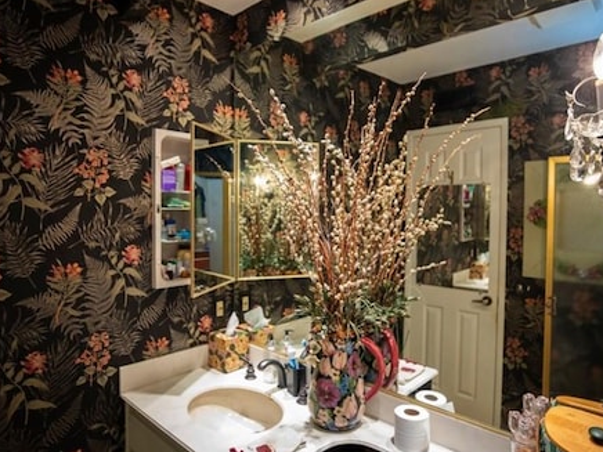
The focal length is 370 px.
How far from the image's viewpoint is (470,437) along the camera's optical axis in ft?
3.61

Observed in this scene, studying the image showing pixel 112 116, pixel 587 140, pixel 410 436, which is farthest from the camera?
pixel 112 116

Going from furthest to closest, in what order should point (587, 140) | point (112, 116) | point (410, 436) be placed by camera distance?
point (112, 116)
point (410, 436)
point (587, 140)

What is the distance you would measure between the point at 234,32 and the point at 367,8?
69 cm

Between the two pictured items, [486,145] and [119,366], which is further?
[119,366]

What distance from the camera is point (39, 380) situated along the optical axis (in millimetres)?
1252

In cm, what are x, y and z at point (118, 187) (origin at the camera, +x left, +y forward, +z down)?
(72, 141, -15)

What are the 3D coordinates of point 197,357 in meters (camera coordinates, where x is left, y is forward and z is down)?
(0.48, 1.66, 0.59)

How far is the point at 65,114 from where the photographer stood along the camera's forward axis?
50.3 inches

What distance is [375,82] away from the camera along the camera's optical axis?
139 centimetres

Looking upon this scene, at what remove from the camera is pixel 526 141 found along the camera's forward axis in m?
1.07

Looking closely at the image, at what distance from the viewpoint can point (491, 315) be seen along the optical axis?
1.15 metres

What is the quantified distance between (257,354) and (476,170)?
1159mm

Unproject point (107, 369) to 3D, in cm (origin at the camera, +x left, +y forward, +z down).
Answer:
(76, 140, 56)

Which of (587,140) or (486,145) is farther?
(486,145)

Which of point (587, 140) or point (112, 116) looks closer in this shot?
point (587, 140)

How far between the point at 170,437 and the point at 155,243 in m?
0.72

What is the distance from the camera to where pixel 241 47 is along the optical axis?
1.72 m

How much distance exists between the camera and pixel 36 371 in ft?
4.09

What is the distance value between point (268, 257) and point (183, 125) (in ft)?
2.31

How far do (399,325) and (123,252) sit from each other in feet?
3.55

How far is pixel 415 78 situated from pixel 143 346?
147 cm

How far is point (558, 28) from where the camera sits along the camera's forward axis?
1.04m
